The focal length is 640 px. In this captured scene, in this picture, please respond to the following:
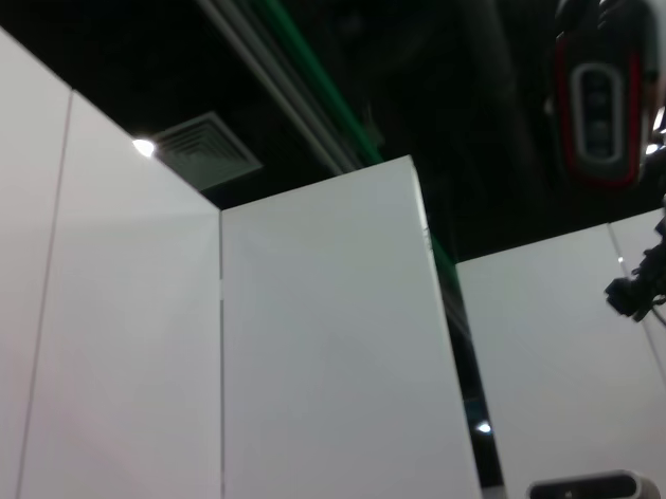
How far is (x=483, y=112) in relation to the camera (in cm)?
409.8

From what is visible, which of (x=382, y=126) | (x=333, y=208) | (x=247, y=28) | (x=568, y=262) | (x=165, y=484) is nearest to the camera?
(x=165, y=484)

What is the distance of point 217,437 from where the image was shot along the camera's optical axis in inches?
42.08

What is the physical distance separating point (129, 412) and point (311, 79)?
2.475 m

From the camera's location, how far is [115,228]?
1.005 meters

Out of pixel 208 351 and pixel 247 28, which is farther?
pixel 247 28

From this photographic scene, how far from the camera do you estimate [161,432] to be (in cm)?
94.9

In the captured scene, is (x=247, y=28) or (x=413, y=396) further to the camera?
(x=247, y=28)

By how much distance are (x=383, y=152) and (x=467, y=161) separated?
683 mm

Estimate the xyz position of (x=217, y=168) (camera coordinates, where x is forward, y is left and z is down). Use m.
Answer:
(3.821, 0.684, -0.481)

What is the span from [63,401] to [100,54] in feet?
8.097

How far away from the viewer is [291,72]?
3077 millimetres

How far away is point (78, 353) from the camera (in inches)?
33.46

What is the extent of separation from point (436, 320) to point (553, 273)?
0.769 metres

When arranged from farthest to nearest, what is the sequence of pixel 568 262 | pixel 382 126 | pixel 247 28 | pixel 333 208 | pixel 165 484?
pixel 382 126 → pixel 247 28 → pixel 568 262 → pixel 333 208 → pixel 165 484

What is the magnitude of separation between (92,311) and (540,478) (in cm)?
104.7

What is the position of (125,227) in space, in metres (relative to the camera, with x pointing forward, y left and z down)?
(1.029, 0.331, -0.035)

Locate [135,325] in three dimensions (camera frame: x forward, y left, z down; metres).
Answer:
(0.974, 0.299, 0.114)

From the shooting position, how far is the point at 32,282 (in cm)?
81.3

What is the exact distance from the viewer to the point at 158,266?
108.0 centimetres

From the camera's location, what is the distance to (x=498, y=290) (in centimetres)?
173.8

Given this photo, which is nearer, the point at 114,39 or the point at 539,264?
the point at 539,264

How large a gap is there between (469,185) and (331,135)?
1738mm
